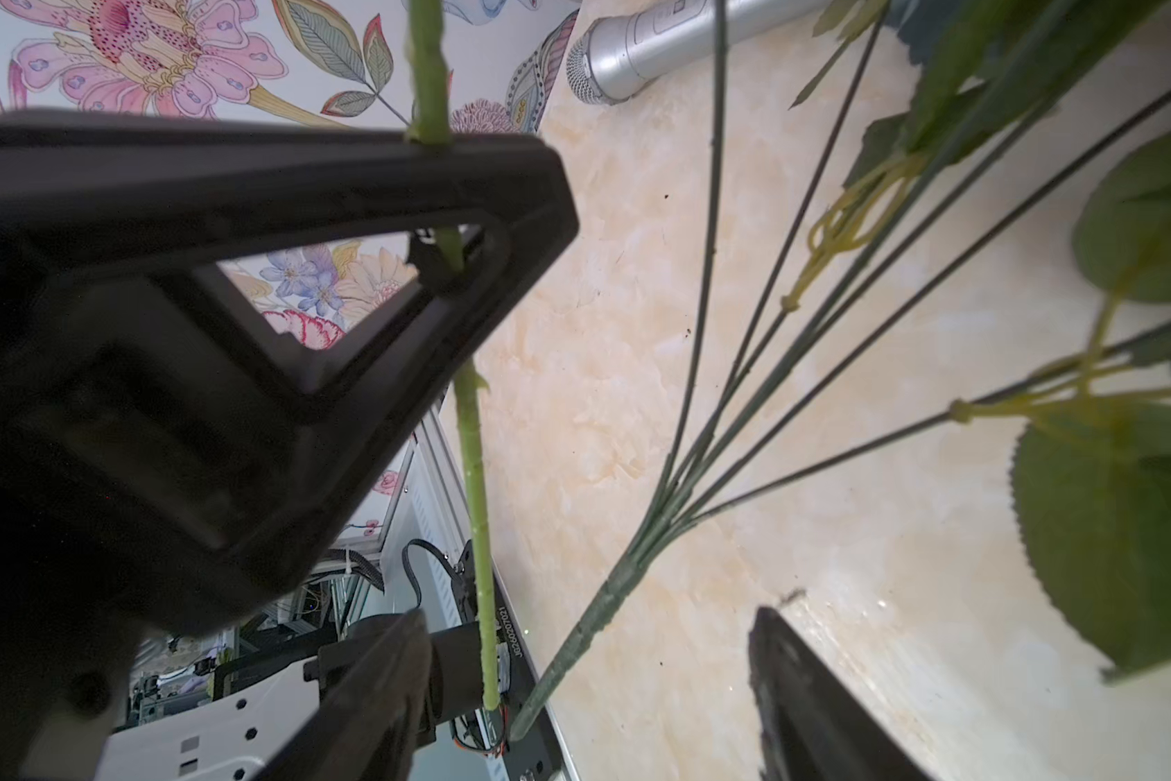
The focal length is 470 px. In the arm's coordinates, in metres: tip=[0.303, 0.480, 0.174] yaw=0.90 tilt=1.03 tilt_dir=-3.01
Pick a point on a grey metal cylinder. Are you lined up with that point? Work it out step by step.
Grey metal cylinder: at (626, 50)
Where the gripper would land if it went straight down: (881, 555)
Gap right in the image ≈ -0.102 m
Gap up in the image ≈ 0.269 m
Image right, in the arm's axes = (cos(yaw), sin(yaw)) = (cos(0.90), sin(0.90)) = (0.622, 0.783)
Image up, in the arm's axes = (-sin(yaw), cos(yaw)) = (-0.783, 0.622)
Move = gap right · image right + gap up · image up = -0.102 · (0.622, 0.783) + 0.269 · (-0.783, 0.622) = (-0.274, 0.087) m
New position = tip + move = (0.303, 0.480) + (-0.274, 0.087) = (0.029, 0.567) m
Length of the move = √((-0.274)² + 0.087²) = 0.287 m
Lined up (within 0.02 m)? 0.287 ≥ 0.02, so no
